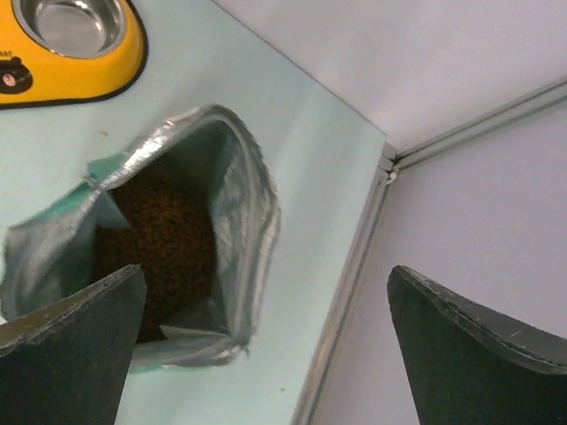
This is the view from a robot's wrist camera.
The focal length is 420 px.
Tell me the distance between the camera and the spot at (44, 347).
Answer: roughly 0.078 metres
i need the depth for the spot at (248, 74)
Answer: roughly 0.697 metres
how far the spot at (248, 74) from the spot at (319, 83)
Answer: roughly 0.144 metres
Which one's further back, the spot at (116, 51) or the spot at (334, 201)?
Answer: the spot at (334, 201)
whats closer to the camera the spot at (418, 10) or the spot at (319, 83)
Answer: the spot at (418, 10)
